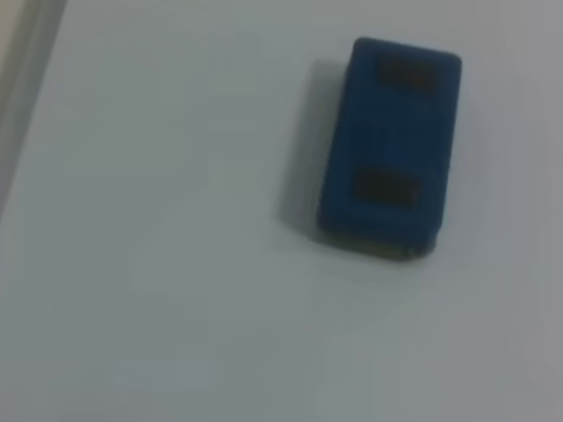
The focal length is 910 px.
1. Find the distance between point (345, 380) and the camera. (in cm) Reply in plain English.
37.0 cm.
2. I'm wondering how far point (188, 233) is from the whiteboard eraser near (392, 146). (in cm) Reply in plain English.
~9.8 cm
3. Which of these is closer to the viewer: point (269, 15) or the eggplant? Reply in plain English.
This image doesn't seem to have an eggplant in it.
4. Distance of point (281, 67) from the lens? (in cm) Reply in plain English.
That's 45.4 cm.
